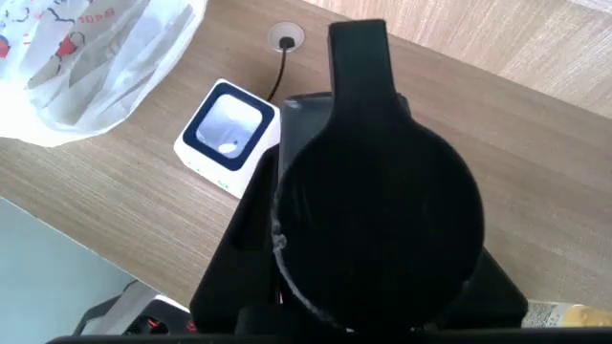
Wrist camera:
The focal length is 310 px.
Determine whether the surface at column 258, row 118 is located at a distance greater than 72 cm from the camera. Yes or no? no
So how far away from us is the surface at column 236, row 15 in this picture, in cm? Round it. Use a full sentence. The distance between the lens and the surface at column 236, row 15 is 52 cm.
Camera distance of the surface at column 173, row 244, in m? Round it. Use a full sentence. The camera sees the surface at column 173, row 244 at a depth of 0.38 m.
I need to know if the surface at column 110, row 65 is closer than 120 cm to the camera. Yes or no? yes
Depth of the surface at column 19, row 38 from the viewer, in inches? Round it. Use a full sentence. The surface at column 19, row 38 sits 15 in from the camera.
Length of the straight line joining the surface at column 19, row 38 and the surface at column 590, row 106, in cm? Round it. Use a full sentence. A string stretched from the surface at column 19, row 38 to the surface at column 590, row 106 would measure 76 cm.
